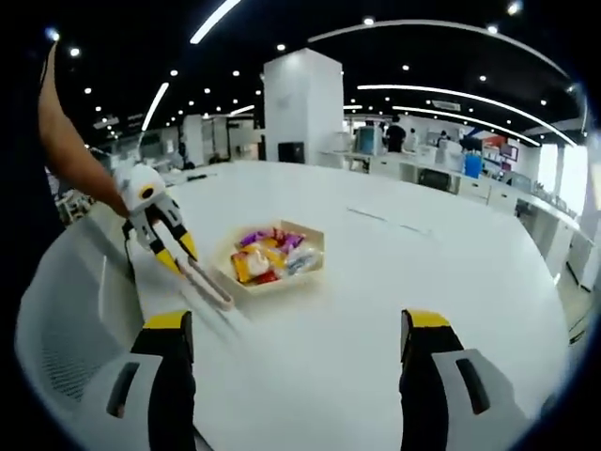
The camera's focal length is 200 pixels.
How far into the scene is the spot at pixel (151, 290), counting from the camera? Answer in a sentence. The range from the camera to the spot at pixel (151, 290) is 0.271 metres.
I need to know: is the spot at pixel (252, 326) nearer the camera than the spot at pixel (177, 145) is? Yes
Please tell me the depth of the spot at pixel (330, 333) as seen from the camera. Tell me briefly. The depth of the spot at pixel (330, 333) is 0.220 metres.
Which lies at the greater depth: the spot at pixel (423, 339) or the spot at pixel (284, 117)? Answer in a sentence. Between the spot at pixel (423, 339) and the spot at pixel (284, 117), the object deeper in the scene is the spot at pixel (284, 117).
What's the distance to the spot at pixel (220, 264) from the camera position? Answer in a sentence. The spot at pixel (220, 264) lies at roughly 0.329 metres from the camera.
